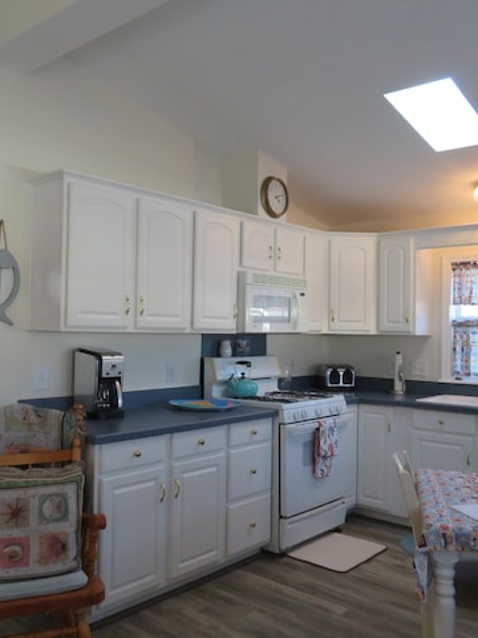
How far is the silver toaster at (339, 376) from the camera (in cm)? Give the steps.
Edge pixels: (319, 376), (355, 376)
Actual size ~ 29.5 cm
Size in the image = 355 - 319 = 36 px
Focal length ~ 600 px
Distance = focal length * actual size / size in the image = 600 * 29.5 / 36 = 491.7 cm
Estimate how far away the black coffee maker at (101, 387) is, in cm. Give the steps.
Edge pixels: (98, 349), (98, 418)
Actual size ~ 36.1 cm
Size in the image = 418 - 349 = 69 px
Distance = focal length * actual size / size in the image = 600 * 36.1 / 69 = 313.9 cm
